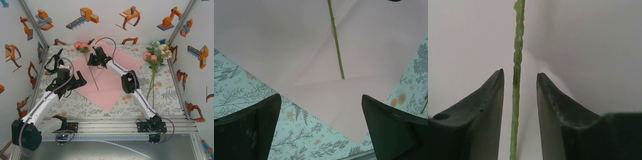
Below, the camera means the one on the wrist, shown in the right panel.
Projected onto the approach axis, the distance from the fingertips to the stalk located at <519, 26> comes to 39 millimetres.
